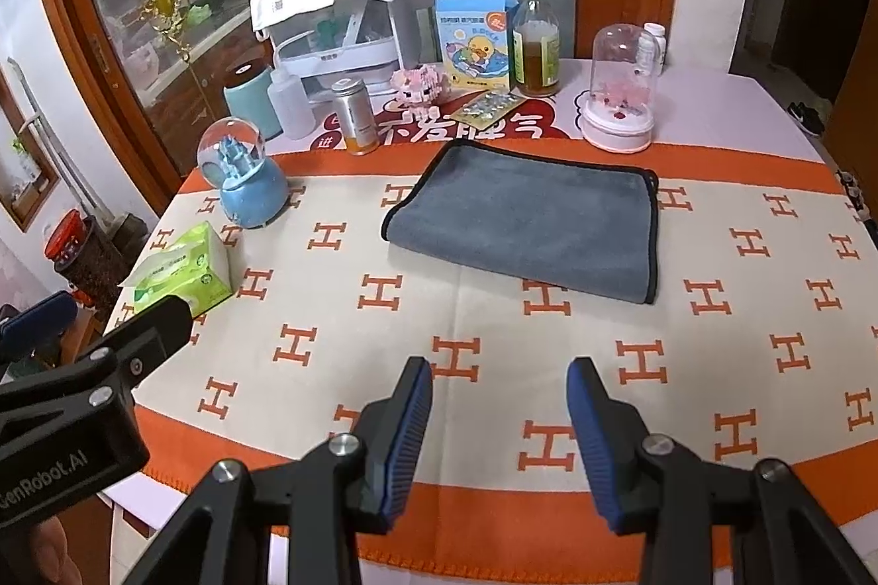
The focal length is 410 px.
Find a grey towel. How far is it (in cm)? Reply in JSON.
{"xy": [576, 226], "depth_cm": 43.7}
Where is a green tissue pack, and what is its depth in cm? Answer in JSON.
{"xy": [190, 270], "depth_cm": 37.5}
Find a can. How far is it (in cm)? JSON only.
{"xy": [351, 104], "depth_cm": 50.4}
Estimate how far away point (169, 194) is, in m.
1.10
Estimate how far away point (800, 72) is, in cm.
217.7
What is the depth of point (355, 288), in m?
0.42
